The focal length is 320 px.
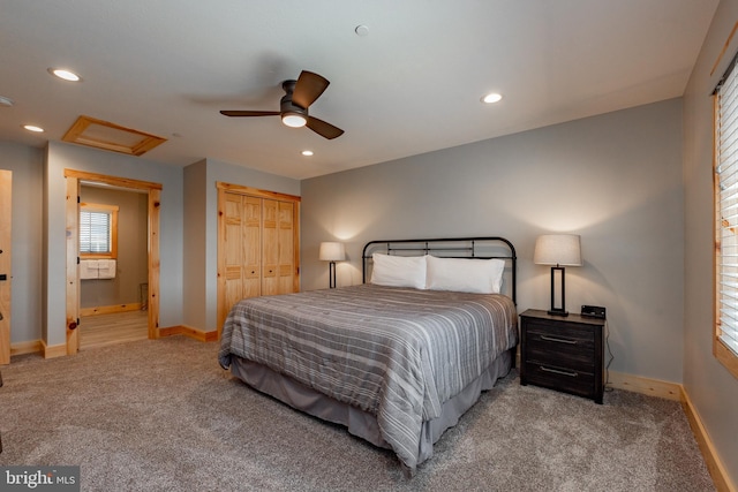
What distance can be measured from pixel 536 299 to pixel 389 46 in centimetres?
276

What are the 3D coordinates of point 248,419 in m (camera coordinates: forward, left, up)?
(2.34, 0.87, -1.26)

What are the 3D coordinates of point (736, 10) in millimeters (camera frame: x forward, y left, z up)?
(1509, -1706, 1093)

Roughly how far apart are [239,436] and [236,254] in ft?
10.3

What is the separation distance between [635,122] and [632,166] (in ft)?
1.27

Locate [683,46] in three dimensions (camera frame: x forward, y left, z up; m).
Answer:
(2.05, -1.99, 1.26)

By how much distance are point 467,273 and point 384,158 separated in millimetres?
2036

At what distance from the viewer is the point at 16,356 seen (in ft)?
12.2

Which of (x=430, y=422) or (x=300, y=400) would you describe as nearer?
(x=430, y=422)

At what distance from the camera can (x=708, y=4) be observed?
171 cm

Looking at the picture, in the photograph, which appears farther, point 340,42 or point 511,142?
point 511,142

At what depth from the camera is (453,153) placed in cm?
399

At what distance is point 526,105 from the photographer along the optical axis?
287 centimetres

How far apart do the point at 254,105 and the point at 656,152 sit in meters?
3.51

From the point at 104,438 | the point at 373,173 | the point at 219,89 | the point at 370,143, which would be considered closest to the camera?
the point at 104,438

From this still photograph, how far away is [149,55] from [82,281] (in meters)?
5.93

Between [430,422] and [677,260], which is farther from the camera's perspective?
[677,260]

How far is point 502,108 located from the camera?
9.65 feet

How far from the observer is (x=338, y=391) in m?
2.07

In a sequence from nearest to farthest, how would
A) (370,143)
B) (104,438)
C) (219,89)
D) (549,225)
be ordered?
(104,438) → (219,89) → (549,225) → (370,143)

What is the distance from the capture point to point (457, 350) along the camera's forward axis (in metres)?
2.17

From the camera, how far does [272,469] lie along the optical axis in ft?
5.93

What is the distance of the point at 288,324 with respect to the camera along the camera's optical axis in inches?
96.3
